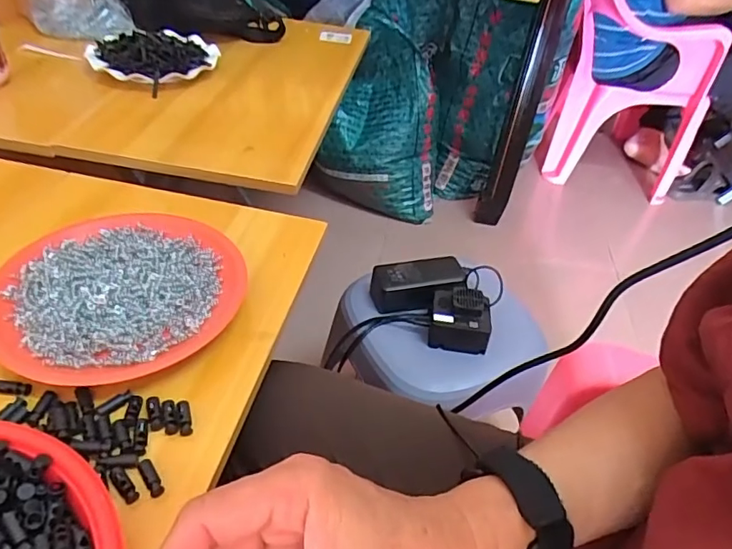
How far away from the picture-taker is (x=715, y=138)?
5.871 ft

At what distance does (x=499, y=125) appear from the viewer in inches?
52.76

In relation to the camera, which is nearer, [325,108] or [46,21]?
[46,21]

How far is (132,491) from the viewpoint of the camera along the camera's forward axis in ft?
1.068

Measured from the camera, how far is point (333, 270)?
1.446 meters

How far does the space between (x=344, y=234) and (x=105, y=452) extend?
111.9 centimetres

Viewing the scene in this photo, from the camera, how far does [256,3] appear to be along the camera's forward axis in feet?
4.155

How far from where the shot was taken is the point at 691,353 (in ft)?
0.936

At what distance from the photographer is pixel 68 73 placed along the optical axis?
0.787m

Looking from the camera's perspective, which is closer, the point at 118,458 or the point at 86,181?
the point at 118,458

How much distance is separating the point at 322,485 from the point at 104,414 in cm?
22.1

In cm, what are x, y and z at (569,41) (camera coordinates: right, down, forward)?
(46.8, -53.5, 122.1)

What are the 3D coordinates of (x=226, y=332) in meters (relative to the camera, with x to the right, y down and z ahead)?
(-0.112, 0.046, 0.424)

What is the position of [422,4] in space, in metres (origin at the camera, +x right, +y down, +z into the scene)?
(0.140, -0.673, 1.324)

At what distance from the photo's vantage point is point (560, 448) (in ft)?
0.935

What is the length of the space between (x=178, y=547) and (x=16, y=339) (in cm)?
27.7

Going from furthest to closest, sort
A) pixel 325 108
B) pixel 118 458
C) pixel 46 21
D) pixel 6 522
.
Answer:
pixel 325 108
pixel 46 21
pixel 118 458
pixel 6 522

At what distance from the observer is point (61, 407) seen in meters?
0.356

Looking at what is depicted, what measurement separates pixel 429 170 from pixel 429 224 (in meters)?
0.149

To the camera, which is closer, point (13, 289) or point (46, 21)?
point (13, 289)

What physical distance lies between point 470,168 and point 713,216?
0.830 meters

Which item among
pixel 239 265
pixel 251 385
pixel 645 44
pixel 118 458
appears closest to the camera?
pixel 118 458

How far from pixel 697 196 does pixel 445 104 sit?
0.887 metres
